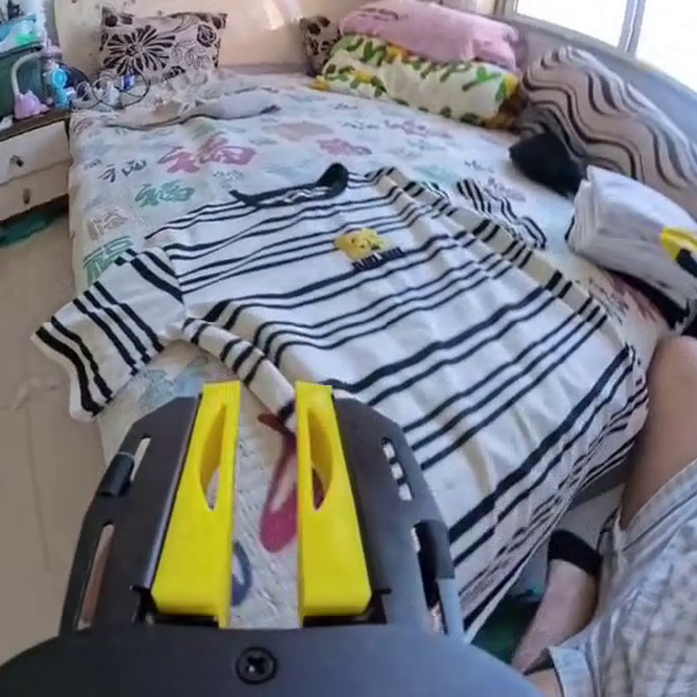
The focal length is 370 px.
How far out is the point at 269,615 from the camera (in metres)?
0.186

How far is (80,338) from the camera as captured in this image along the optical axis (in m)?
0.333

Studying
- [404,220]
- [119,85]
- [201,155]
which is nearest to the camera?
[404,220]

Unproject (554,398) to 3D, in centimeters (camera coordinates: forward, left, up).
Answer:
(36.4, -22.2, -4.9)

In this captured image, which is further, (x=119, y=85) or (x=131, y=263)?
(x=119, y=85)

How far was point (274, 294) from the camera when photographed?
1.290 ft

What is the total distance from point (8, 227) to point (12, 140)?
15.73 inches

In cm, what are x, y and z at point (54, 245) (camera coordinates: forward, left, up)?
(112.7, 115.3, 44.8)

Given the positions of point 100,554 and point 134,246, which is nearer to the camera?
point 100,554

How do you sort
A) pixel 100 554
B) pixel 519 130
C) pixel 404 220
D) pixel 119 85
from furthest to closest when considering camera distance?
pixel 519 130 → pixel 119 85 → pixel 404 220 → pixel 100 554

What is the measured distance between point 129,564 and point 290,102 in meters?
1.423

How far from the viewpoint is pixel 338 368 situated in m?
0.332

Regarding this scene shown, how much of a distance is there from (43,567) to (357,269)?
0.813 meters

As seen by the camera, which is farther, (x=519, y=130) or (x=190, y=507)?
(x=519, y=130)

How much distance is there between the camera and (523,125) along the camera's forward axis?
4.345ft

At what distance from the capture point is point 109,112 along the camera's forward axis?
97.0 cm

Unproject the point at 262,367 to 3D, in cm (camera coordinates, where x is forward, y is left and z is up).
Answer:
(30.2, 7.2, -1.6)

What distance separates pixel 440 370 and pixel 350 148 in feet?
2.179

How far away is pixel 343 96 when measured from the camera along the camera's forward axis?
52.34 inches

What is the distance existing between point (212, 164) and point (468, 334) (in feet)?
1.899

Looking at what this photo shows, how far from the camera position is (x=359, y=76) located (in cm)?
138.8

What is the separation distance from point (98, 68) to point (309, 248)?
1.620m

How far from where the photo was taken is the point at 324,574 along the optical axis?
0.204 feet
